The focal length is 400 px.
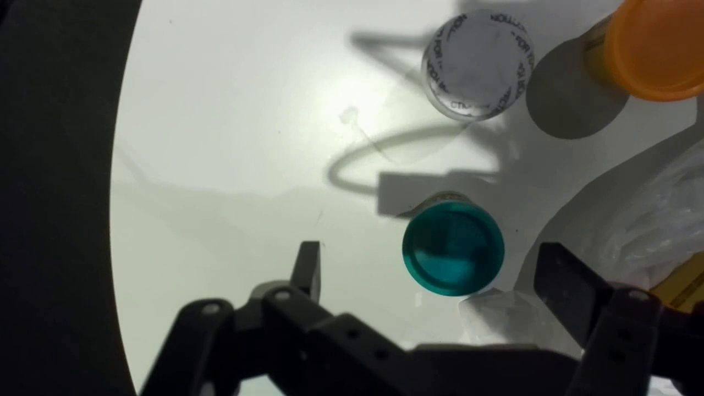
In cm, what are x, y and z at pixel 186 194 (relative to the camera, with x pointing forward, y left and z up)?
(29.4, 12.2, 0.4)

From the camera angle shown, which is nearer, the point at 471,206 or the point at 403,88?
the point at 471,206

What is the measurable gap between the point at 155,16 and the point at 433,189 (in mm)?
212

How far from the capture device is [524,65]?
0.153 metres

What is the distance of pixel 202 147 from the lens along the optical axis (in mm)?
282

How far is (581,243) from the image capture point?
250 mm

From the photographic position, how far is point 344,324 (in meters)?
0.094

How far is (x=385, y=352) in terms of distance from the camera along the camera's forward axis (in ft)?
0.281

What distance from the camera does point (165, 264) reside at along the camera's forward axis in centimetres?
31.4

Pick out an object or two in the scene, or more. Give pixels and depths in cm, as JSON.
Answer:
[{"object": "table", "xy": [219, 247], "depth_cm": 30.1}]

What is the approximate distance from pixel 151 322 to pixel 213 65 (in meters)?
0.214

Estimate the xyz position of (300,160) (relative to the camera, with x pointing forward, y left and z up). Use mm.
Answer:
(270, 36, 27)

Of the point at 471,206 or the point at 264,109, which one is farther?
the point at 264,109

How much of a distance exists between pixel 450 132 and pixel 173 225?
0.212 metres

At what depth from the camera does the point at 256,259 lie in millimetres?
297

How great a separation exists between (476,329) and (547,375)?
0.199 m

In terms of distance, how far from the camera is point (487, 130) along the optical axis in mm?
243
